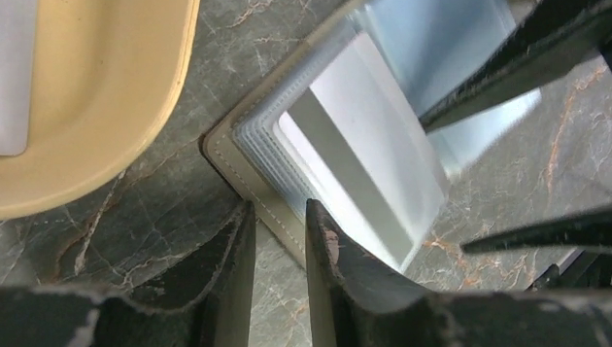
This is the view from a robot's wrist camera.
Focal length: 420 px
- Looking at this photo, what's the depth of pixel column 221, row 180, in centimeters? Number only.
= 14.4
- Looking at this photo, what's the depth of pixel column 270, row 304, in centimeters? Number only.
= 16.4
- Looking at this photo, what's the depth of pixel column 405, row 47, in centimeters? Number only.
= 18.1
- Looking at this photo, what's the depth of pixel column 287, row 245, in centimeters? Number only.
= 16.4
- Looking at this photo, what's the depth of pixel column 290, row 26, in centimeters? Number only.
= 15.4
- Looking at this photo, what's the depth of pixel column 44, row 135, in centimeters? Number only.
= 10.7
